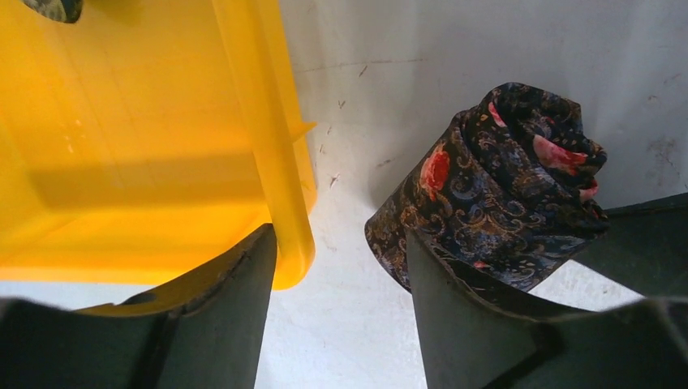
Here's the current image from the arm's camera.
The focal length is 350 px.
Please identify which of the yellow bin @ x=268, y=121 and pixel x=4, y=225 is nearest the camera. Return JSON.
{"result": "yellow bin @ x=268, y=121"}
